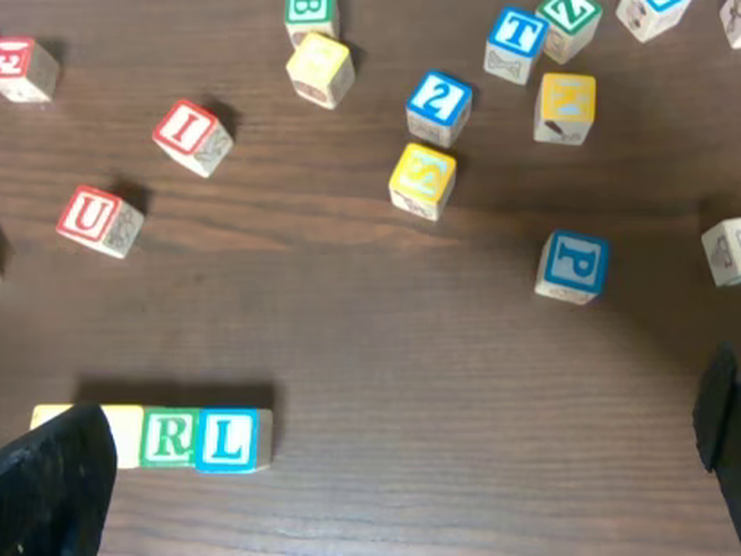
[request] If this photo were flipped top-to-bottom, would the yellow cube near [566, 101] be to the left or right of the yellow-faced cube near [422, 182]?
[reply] right
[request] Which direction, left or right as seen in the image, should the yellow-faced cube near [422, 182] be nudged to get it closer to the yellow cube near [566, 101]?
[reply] right
